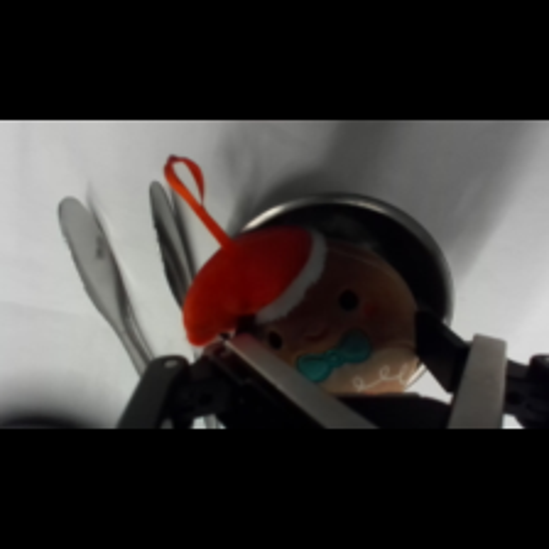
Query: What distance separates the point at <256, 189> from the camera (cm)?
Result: 18.2 cm
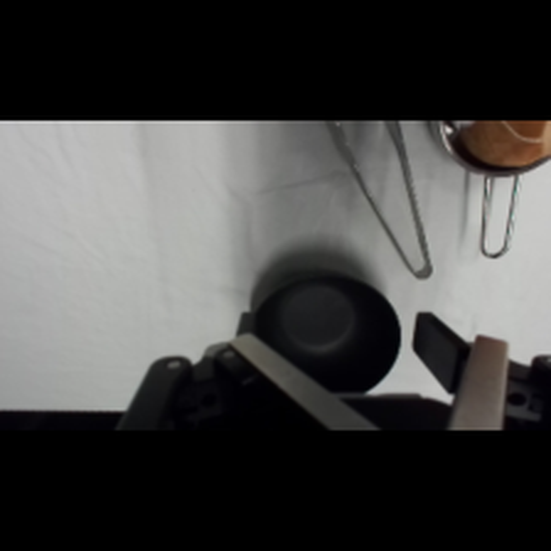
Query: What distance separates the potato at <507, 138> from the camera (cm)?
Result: 24.6 cm
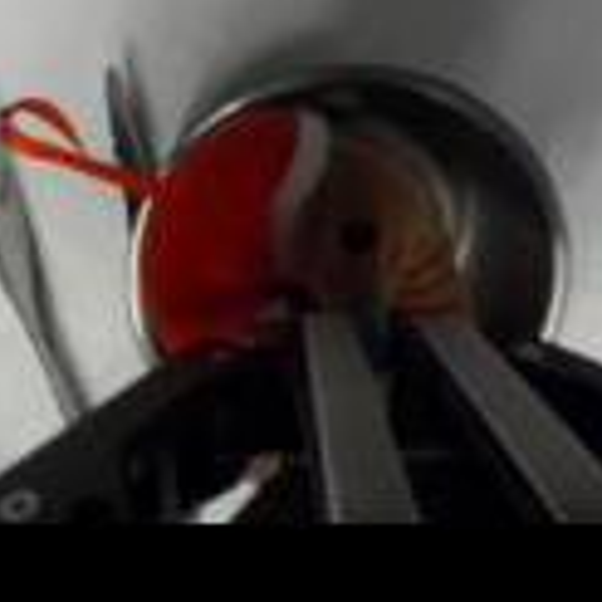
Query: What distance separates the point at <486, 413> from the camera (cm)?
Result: 9.3 cm
